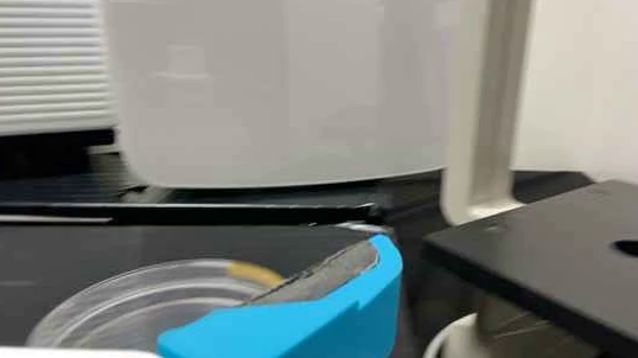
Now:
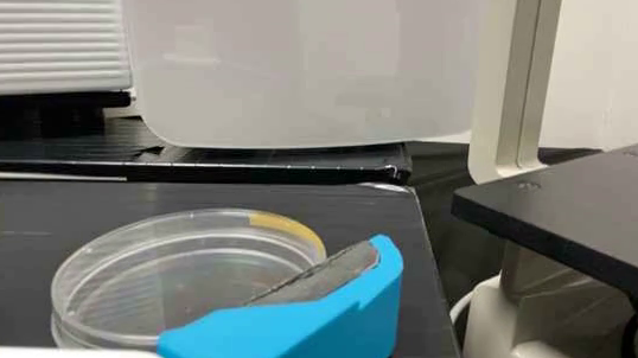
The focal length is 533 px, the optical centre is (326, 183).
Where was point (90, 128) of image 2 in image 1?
[74, 166]
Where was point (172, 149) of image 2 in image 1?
[155, 189]
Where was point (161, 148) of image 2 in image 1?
[145, 187]
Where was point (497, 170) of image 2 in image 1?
[470, 209]
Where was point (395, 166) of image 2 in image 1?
[374, 204]
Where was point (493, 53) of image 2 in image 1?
[463, 99]
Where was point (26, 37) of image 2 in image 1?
[12, 78]
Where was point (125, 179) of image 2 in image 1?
[108, 221]
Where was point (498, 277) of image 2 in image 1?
[472, 315]
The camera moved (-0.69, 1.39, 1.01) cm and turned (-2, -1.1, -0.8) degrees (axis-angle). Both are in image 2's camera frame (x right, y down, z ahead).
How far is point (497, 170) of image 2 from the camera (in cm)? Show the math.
Same point in image 1: (470, 209)
Lens distortion: small
Without the rotation = (470, 209) rotated by (2, 1.1, 0.8) degrees = (481, 193)
Parallax in y = 193 − 170 = 23 px
Pixels from centre = 193 − 183 = 10 px
Depth = (focal length × move down − pixels from centre × move ahead) ÷ parallax = (533 × 1.39 − 10 × 1.01) ÷ 23 = (740.87 − 10.1) ÷ 23 = 730.77 ÷ 23 = 31.8 cm
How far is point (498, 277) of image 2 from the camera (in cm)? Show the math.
Same point in image 1: (472, 315)
Lens distortion: small
Without the rotation = (472, 315) rotated by (2, 1.1, 0.8) degrees = (480, 298)
Parallax in y = 298 − 277 = 21 px
Pixels from centre = 298 − 183 = 115 px
Depth = (focal length × move down − pixels from centre × move ahead) ÷ parallax = (533 × 1.39 − 115 × 1.01) ÷ 21 = (740.87 − 116.15) ÷ 21 = 624.72 ÷ 21 = 29.7 cm
